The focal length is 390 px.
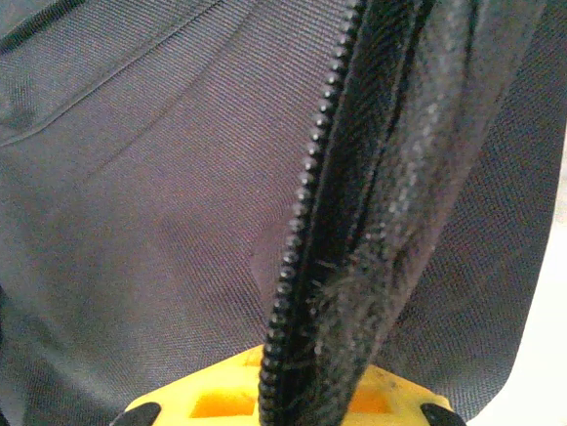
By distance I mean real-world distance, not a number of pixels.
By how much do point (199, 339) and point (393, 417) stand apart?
99 mm

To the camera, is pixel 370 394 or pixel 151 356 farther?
pixel 151 356

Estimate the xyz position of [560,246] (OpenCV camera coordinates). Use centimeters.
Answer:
(11.7, 1.4, 15.8)

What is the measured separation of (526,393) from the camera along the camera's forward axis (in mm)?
163

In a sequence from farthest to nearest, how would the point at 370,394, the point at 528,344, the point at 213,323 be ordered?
the point at 528,344
the point at 213,323
the point at 370,394

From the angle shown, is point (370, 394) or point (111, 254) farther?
point (111, 254)

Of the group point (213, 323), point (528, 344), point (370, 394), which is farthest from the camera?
point (528, 344)

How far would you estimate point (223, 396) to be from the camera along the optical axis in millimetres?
71

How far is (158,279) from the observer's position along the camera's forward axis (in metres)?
0.157

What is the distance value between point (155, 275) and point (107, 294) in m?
0.030

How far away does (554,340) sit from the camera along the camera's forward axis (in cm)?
15.8

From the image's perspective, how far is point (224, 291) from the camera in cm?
14.0

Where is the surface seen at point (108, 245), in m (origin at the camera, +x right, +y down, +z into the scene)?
(-0.078, 0.015, 0.172)

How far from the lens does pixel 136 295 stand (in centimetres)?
16.2

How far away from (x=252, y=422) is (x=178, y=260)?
0.102 m

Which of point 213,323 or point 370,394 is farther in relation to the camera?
point 213,323

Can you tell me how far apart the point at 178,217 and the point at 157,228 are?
0.012 meters

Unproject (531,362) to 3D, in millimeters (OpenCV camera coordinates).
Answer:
(107, 65, 162)

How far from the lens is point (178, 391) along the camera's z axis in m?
0.068

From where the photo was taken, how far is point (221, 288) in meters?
0.142

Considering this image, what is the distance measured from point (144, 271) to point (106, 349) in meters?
0.041

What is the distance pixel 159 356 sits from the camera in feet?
0.502

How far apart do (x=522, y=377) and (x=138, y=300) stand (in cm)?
17.0
